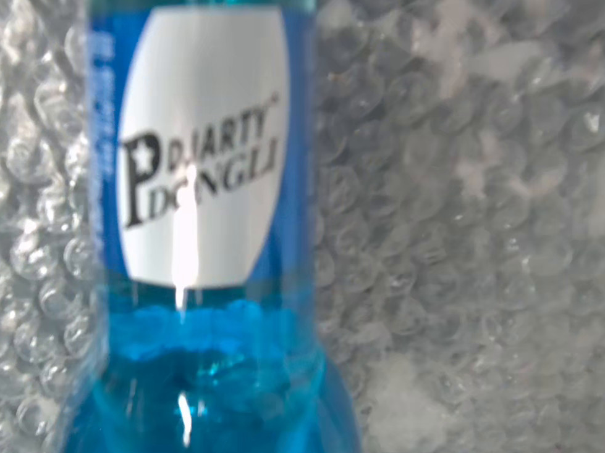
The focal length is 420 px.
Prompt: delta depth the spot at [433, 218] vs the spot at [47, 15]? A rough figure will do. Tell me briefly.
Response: The spot at [433, 218] is 4 centimeters farther back.

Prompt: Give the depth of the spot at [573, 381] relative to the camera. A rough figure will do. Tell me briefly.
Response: Its depth is about 15 centimeters.

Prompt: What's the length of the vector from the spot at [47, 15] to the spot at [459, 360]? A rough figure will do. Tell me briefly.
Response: Straight line: 13 centimeters.

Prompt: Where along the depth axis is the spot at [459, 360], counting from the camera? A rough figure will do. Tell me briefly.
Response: Depth: 13 centimeters.

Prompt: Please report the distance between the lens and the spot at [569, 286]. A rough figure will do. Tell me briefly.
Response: The depth is 13 centimeters.

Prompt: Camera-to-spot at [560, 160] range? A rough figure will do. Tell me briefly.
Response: 12 centimeters, roughly.

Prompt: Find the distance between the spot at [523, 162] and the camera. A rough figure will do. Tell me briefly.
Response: Maybe 11 centimeters.

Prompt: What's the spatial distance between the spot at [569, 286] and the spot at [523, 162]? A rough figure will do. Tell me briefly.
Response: Roughly 4 centimeters in a straight line.

